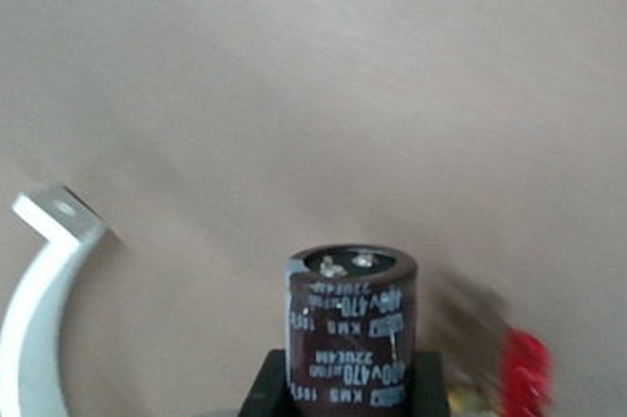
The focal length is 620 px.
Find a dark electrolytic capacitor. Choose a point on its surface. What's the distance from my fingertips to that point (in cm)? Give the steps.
Where the fingertips would meet: at (352, 408), depth ≈ 16.4 cm
Dark electrolytic capacitor: at (348, 291), depth ≈ 13.1 cm
Forward = object depth − fingertip depth = 13.1 − 16.4 = -3.3 cm
Right of the fingertips ≈ 0.1 cm
Down from the fingertips ≈ -3.8 cm
Total distance = √(forward² + right² + down²) = √((-3.3)² + 0.1² + (-3.8)²) = 5.0 cm
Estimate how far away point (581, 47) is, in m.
0.215
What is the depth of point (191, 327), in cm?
23.9
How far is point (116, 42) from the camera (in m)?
0.230
